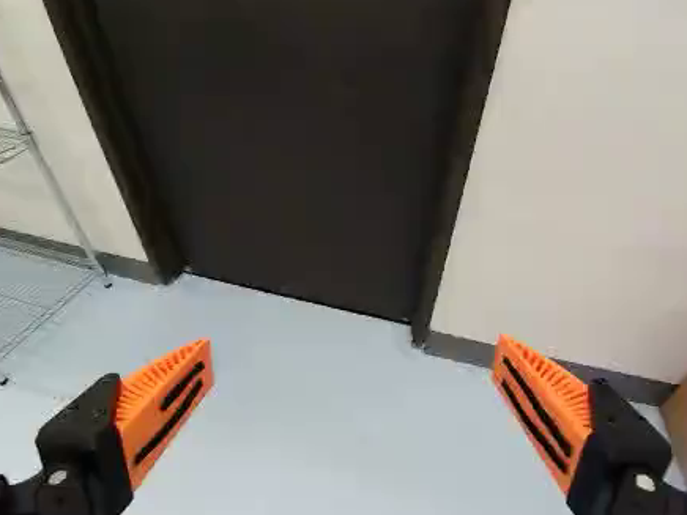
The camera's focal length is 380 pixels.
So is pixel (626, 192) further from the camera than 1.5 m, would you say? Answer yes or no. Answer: No.
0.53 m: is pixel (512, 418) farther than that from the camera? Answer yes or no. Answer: Yes.
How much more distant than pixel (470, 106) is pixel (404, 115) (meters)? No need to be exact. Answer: 0.12 m.
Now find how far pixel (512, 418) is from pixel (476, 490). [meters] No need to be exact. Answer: 0.22 m.
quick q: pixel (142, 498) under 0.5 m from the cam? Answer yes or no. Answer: No.
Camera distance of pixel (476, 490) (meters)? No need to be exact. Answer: 0.84 m.
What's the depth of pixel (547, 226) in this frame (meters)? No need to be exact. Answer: 0.78 m.
